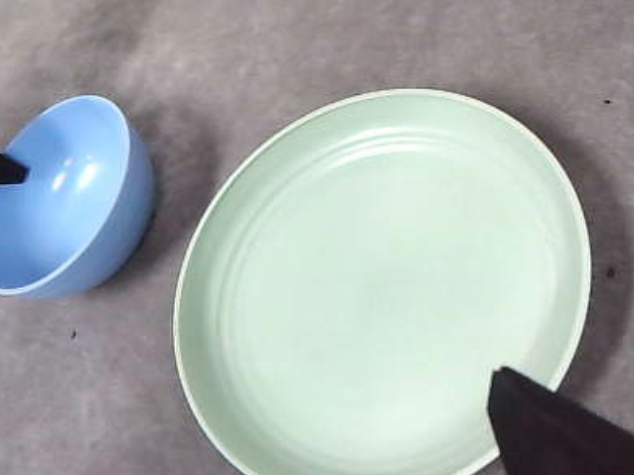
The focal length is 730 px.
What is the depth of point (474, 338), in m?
0.311
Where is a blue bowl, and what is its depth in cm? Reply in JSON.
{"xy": [71, 212], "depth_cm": 48.9}
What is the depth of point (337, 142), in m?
0.383
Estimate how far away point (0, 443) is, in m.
0.446
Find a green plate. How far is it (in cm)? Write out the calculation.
Position in the image: (385, 293)
Endpoints: (233, 465), (526, 129)
Span in the image = √((526 - 233)² + (465 - 129)²) = 446 px
True span ≈ 19.4 cm
Distance = focal length · true span / span in the image = 730 · 19.4 / 446 = 31.8 cm
